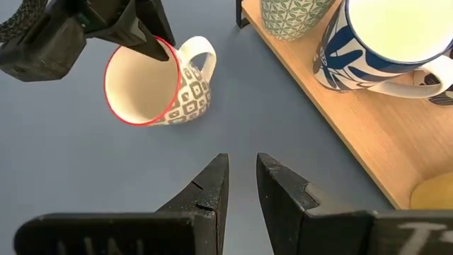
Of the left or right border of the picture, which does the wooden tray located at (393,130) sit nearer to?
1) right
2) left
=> 1
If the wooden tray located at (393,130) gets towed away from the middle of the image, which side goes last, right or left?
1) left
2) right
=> 1
